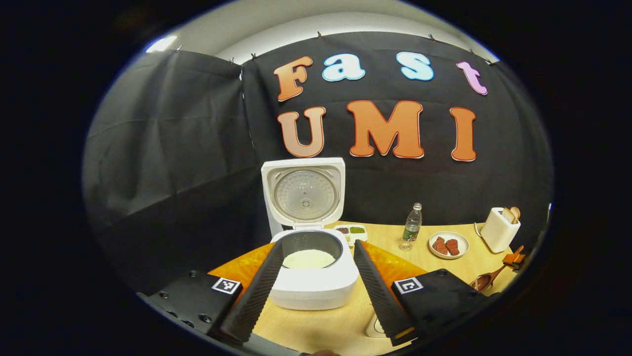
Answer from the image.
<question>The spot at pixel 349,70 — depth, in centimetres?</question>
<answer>around 61.0 cm</answer>
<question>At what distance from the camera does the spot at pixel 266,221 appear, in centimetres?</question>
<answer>around 118.0 cm</answer>
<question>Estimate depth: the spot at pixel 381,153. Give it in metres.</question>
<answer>around 0.668 m</answer>
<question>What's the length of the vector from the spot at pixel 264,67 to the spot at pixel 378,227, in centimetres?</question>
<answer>around 139.4 cm</answer>
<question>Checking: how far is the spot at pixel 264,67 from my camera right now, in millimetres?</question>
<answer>around 836 mm</answer>
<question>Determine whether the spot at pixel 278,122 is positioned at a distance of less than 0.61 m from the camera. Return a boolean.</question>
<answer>false</answer>
